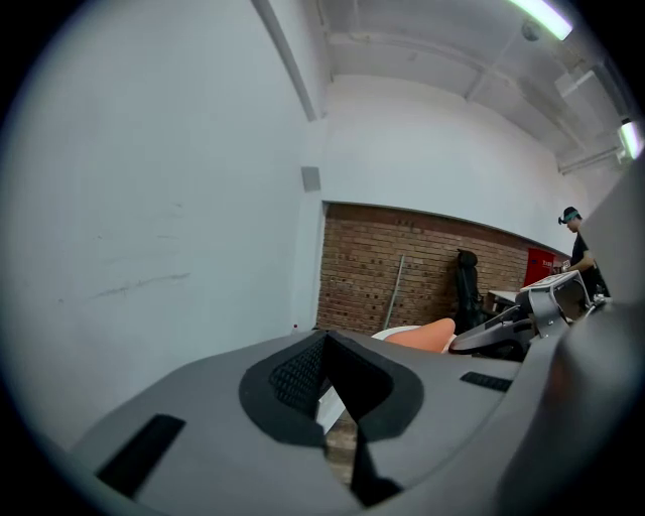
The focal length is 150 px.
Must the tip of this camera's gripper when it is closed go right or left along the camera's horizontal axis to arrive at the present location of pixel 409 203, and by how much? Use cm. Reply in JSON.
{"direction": "right", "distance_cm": 76.0}

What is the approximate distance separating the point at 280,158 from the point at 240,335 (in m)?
1.01

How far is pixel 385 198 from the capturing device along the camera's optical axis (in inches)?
50.02

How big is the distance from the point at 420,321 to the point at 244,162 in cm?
194.1

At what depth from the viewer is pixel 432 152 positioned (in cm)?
114.9

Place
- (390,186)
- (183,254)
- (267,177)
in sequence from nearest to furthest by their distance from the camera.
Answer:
1. (183,254)
2. (267,177)
3. (390,186)

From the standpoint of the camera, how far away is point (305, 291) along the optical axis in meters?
1.36

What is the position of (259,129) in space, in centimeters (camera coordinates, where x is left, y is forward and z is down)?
(31.1, 56.9, -61.0)

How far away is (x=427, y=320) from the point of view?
1378 mm

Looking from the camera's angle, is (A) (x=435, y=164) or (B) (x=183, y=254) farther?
(A) (x=435, y=164)

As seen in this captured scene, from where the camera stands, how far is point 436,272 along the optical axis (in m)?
1.35

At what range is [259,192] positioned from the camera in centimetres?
69.0

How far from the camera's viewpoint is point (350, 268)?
59.51 inches

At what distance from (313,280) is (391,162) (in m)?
1.33

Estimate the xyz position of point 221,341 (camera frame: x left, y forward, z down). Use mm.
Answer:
(438, 524, 357)

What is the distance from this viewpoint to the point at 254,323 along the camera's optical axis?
0.77 meters

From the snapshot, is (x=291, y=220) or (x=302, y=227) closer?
(x=291, y=220)

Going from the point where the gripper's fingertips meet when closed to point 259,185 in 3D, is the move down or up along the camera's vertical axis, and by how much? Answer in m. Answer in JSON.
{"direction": "up", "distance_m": 0.405}

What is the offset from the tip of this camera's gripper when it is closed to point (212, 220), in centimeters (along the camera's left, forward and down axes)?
(40.3, 34.6, -18.3)

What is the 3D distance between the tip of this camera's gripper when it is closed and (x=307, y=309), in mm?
1346

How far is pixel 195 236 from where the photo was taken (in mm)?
400

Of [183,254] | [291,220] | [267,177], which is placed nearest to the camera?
[183,254]

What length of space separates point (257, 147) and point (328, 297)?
139.9cm

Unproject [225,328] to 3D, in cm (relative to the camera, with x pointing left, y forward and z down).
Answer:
(42.8, 55.4, 30.6)

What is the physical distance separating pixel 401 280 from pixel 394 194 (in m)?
0.84

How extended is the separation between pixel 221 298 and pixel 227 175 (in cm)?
48.1

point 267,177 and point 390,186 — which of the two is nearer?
point 267,177
